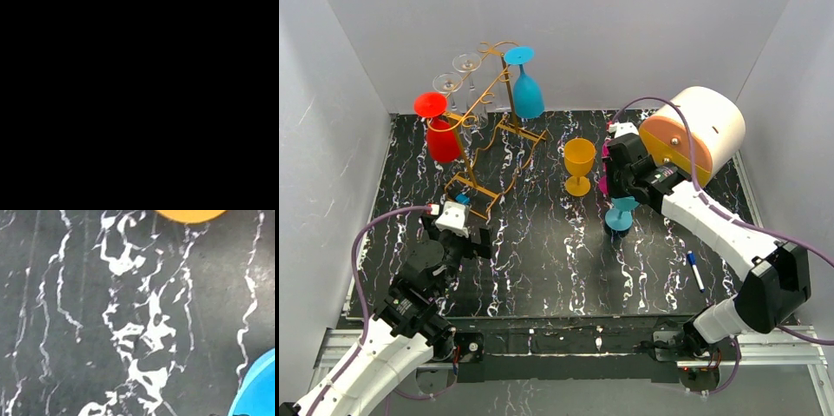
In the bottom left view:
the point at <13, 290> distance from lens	35.5 cm.
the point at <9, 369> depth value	35.5 cm.
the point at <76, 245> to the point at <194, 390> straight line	12.8 cm.
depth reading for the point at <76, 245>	34.2 cm.
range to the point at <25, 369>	35.1 cm.
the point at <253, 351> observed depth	30.6 cm.
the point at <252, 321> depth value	30.7 cm.
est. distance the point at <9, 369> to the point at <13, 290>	5.5 cm.
